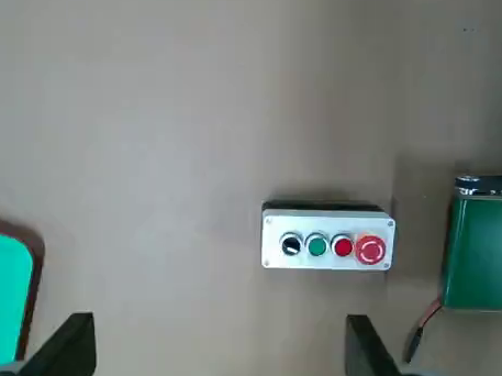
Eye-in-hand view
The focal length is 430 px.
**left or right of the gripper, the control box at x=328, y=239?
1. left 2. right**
2

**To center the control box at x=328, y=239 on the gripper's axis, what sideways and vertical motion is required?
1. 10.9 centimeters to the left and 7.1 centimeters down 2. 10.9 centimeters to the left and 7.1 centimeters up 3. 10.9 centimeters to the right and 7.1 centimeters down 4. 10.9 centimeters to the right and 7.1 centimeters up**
3

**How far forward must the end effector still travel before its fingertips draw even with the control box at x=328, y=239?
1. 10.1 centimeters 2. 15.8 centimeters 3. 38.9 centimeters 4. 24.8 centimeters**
3

